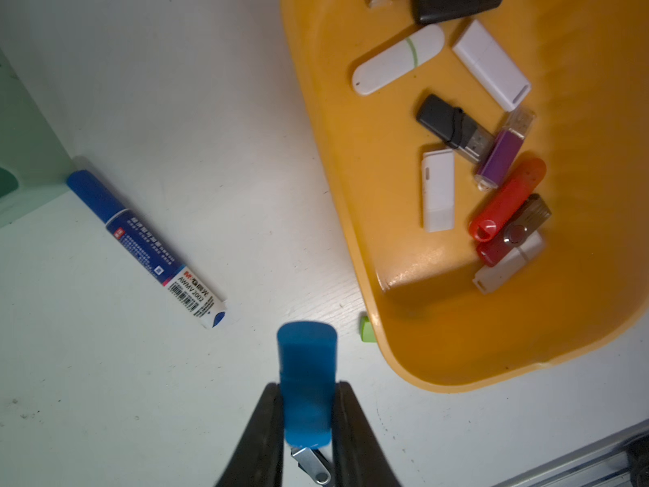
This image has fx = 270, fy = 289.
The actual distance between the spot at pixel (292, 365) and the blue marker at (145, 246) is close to 6 in.
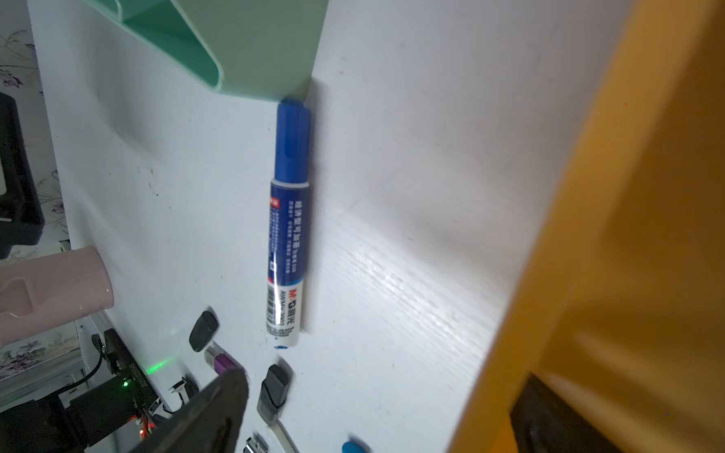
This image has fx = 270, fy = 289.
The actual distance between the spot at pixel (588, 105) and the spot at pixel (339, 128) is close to 4 in.
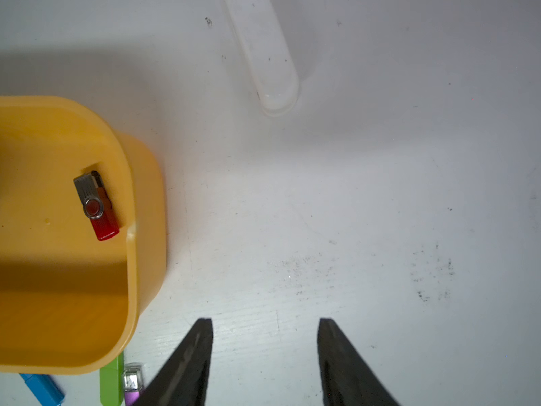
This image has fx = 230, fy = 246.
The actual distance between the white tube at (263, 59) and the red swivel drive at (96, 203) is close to 7 in.
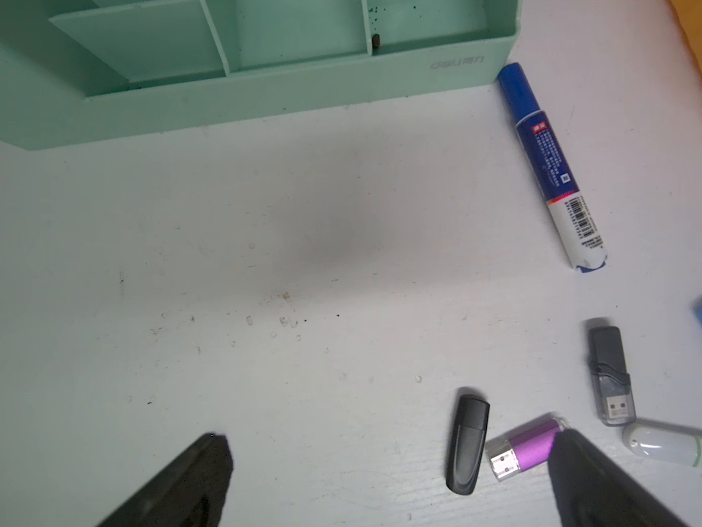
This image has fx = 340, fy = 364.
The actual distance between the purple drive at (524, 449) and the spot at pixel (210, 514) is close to 7 in.
